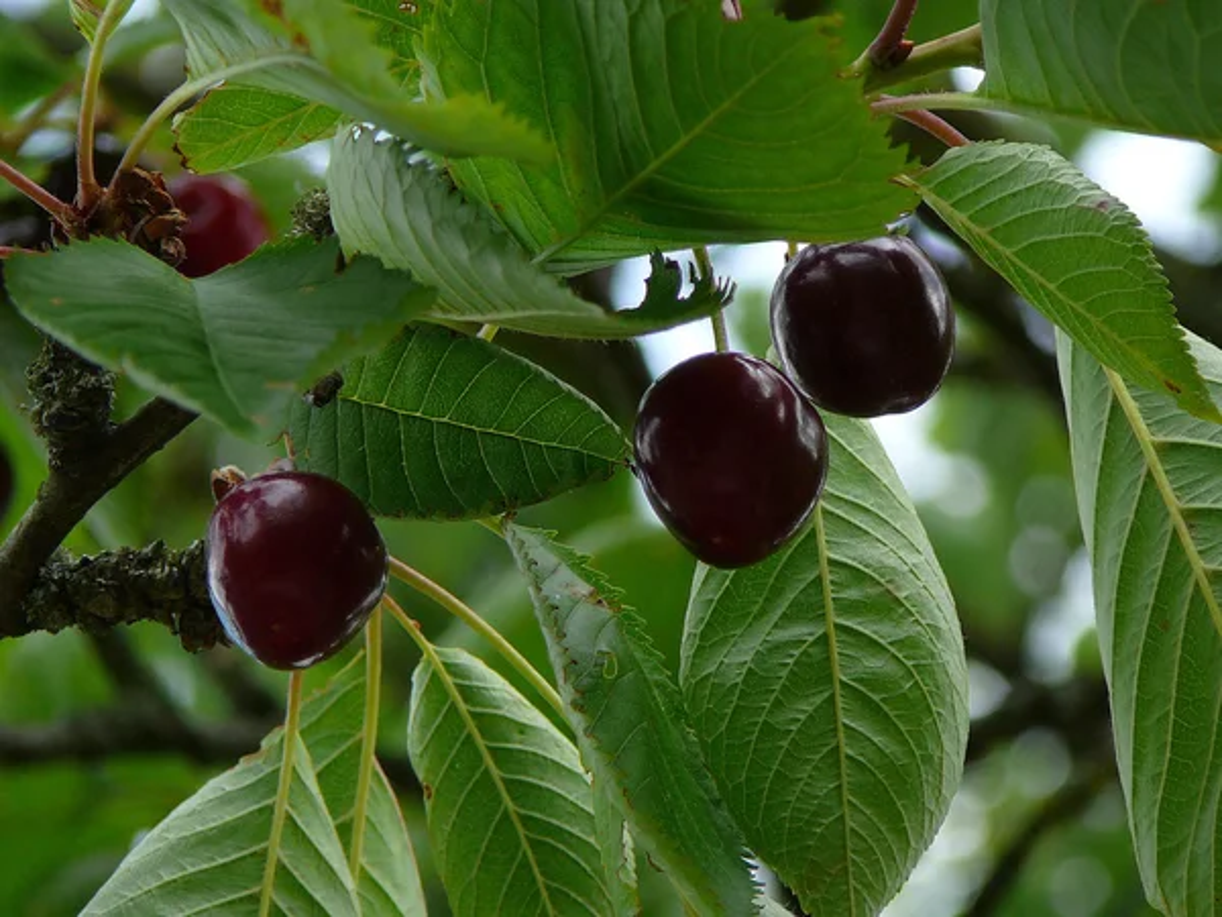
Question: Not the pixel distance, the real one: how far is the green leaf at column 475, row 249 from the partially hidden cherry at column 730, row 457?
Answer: approx. 5.4 centimeters

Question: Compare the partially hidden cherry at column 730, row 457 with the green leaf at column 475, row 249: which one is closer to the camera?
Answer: the green leaf

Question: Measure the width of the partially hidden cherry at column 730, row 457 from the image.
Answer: approx. 2.1 centimeters

